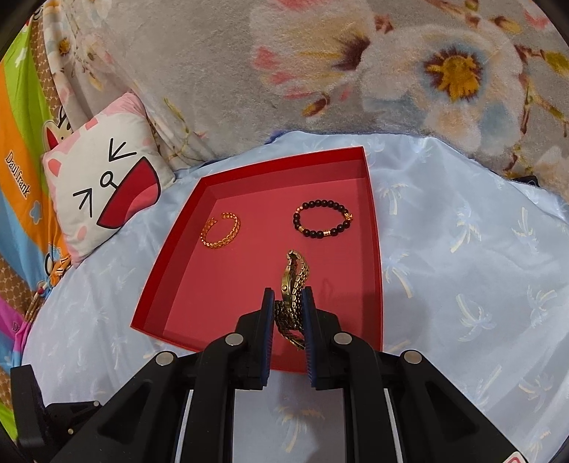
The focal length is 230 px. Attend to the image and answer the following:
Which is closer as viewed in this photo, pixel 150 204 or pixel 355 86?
pixel 355 86

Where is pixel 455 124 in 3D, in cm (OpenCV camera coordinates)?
(21.0, -13.5, 20.1)

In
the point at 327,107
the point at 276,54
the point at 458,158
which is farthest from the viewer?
the point at 327,107

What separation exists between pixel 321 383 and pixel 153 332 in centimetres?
23.6

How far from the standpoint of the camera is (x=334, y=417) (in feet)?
0.436

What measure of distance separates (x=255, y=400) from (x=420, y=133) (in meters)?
0.353

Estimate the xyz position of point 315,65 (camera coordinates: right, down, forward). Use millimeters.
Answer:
(37, -208, 229)

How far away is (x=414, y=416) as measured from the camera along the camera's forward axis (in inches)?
1.53

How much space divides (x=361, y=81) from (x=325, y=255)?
21.6 cm

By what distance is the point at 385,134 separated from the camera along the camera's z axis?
10.10 inches

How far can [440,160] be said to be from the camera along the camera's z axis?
8.62 inches

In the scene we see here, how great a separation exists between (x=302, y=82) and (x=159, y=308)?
0.339m

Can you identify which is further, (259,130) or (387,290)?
(259,130)

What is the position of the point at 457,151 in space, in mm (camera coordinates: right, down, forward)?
(228, -108, 224)

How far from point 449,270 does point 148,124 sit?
0.693 metres

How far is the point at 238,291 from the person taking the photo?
0.787ft

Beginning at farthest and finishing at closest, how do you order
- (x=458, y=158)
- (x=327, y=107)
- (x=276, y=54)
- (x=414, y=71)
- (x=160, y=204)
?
1. (x=160, y=204)
2. (x=327, y=107)
3. (x=276, y=54)
4. (x=458, y=158)
5. (x=414, y=71)

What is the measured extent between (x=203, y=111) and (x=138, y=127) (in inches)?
9.03

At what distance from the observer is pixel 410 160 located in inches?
9.70

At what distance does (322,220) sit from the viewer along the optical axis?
0.864 feet

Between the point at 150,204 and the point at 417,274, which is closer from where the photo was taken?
the point at 417,274

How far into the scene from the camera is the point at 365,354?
0.207 ft

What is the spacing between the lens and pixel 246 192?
13.39 inches
